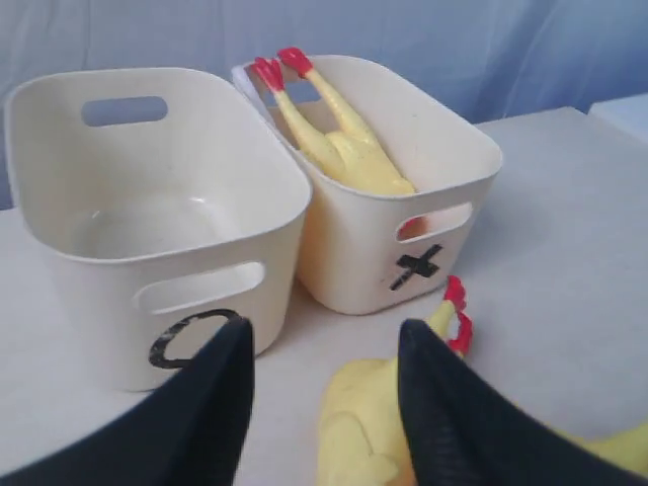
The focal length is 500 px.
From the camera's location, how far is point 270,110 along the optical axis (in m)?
0.479

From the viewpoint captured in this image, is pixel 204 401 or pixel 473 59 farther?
pixel 473 59

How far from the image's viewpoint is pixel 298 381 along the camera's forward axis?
1.270ft

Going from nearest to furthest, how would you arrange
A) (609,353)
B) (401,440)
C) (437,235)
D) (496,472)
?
(496,472) → (401,440) → (437,235) → (609,353)

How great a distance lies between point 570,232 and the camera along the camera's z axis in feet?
1.928

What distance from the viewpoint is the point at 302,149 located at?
474 mm

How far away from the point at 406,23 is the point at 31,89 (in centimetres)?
52.7

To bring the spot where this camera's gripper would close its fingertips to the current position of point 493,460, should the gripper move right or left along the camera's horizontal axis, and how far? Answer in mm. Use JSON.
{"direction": "right", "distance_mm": 20}

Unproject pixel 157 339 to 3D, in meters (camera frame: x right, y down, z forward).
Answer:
(-0.105, 0.076, 0.319)

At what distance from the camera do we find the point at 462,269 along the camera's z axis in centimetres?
51.5

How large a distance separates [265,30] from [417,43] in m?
0.252

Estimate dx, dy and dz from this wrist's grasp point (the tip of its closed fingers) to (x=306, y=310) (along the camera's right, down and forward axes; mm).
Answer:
(-16, 48, 324)

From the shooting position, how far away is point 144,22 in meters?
0.579

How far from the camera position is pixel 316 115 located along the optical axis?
531mm

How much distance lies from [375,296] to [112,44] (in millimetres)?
418

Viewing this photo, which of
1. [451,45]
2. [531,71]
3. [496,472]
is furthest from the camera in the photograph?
[531,71]

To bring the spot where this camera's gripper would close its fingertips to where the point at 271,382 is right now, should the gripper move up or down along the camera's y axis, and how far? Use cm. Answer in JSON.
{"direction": "down", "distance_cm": 9.2}

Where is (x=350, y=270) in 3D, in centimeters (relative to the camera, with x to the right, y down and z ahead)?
(2.3, 4.0, 39.8)

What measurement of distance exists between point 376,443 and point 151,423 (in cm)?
22.4

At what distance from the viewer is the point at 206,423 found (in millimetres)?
78

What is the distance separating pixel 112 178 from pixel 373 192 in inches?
10.00

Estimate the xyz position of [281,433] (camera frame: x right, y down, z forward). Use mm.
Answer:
(-28, 150, 353)

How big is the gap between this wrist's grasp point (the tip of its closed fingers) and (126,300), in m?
0.200

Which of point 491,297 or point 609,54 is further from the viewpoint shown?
point 609,54

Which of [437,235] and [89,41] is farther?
[89,41]

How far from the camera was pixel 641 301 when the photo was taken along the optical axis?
0.508m

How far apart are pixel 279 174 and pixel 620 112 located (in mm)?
728
